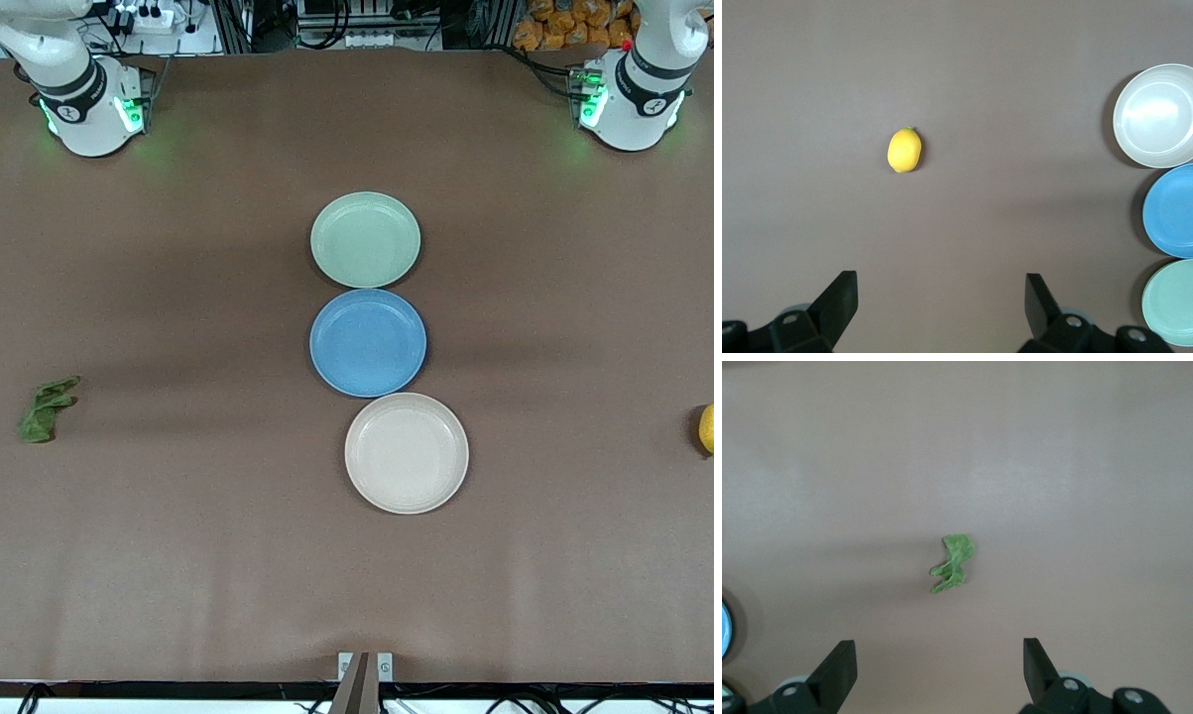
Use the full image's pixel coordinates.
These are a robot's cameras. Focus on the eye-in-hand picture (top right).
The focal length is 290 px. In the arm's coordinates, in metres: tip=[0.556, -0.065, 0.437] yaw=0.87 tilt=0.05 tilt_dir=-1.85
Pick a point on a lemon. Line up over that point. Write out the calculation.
Lemon: at (905, 150)
Where the gripper would land: (964, 186)
Gap right in the image ≈ -0.110 m
Gap up in the image ≈ 0.078 m
Image right, in the arm's axes = (cos(yaw), sin(yaw)) = (cos(0.87), sin(0.87)) = (0.645, 0.764)
Image up, in the arm's axes = (-sin(yaw), cos(yaw)) = (-0.764, 0.645)
Move = gap right × image right + gap up × image up = -0.110 × (0.645, 0.764) + 0.078 × (-0.764, 0.645) = (-0.131, -0.034) m
Goal = tip + move = (0.556, -0.065) + (-0.131, -0.034) = (0.425, -0.099) m
Length of the move = √((-0.131)² + (-0.034)²) = 0.135 m
Already lined up (within 0.02 m)? 0.135 ≥ 0.02, so no
